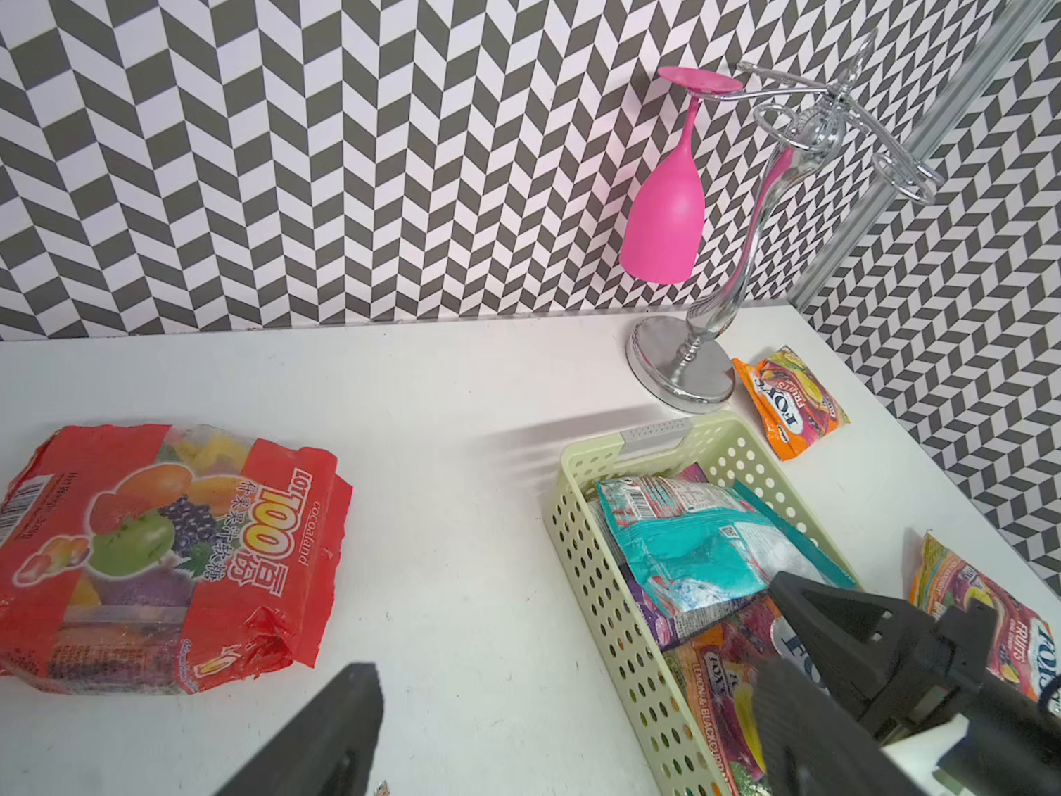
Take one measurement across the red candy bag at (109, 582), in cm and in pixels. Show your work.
Physical size: about 15.7 cm
Edges: (105, 692), (116, 427)
Size in pixels = sqrt((116 - 105)^2 + (692 - 427)^2) = 265 px
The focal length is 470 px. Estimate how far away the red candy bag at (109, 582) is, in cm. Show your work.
Distance = focal length * physical size / size in pixels = 470 * 15.7 / 265 = 27.8 cm
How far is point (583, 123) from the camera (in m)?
0.455
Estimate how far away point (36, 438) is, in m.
0.349
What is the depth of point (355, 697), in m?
0.082
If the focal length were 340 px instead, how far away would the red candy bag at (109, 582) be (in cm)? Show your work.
Distance = focal length * physical size / size in pixels = 340 * 15.7 / 265 = 20.1 cm
